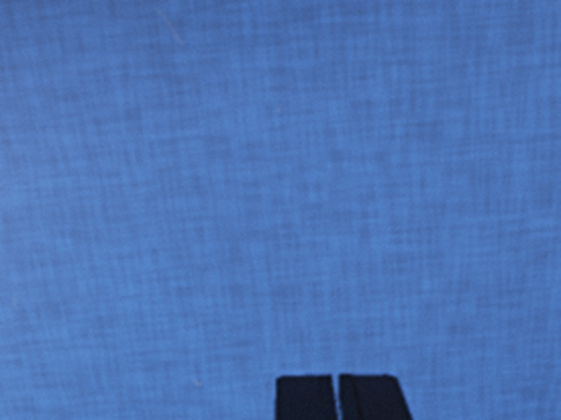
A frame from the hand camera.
How much greater is the camera distance to point (476, 347) than to point (229, 74)?
Answer: 56 mm
depth from camera for point (278, 231)
Answer: 348 mm
Taking depth into account, what's the distance between point (229, 74) and point (262, 386)?
Answer: 151 mm
how far point (278, 231) from point (476, 347)
Answer: 109 mm
What's the distance to point (262, 386) from the camera position?
Answer: 380 mm
